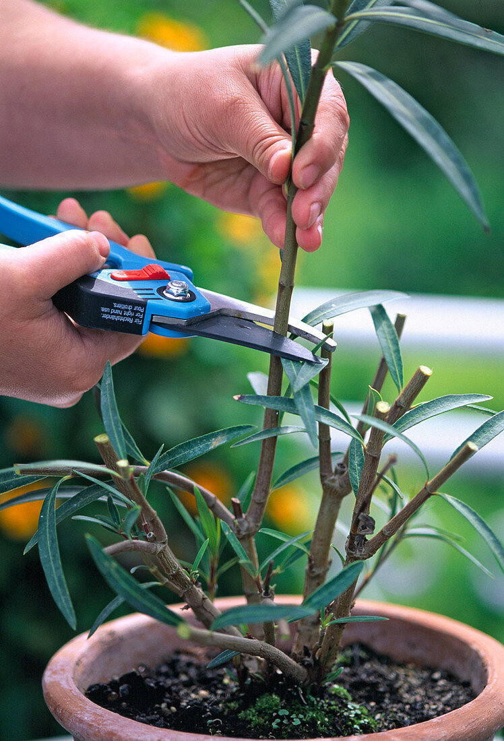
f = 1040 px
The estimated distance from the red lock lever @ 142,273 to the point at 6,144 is 213mm.
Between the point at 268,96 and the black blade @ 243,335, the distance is 140mm.
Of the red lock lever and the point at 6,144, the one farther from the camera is the point at 6,144.
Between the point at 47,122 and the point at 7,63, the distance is 45mm.
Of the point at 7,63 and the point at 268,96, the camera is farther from the point at 7,63.
